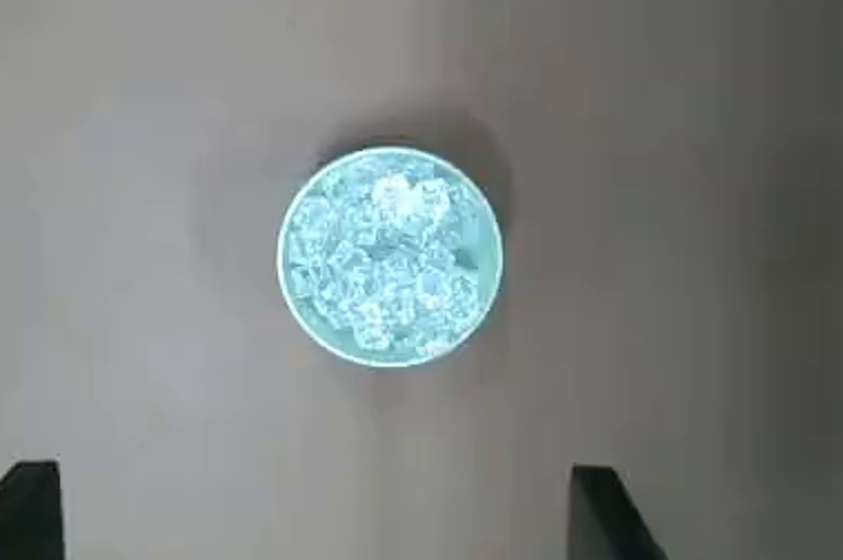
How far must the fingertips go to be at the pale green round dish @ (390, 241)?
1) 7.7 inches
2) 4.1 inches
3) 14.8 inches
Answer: 3
